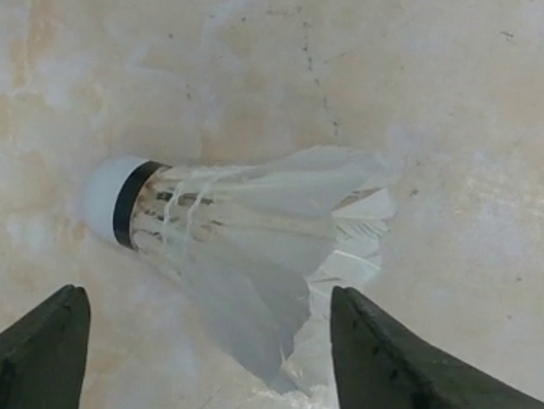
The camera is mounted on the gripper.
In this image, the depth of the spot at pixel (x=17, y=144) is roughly 204 mm.
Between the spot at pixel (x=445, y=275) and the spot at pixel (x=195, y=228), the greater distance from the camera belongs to the spot at pixel (x=445, y=275).
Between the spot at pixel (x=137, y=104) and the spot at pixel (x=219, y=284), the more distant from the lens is the spot at pixel (x=137, y=104).
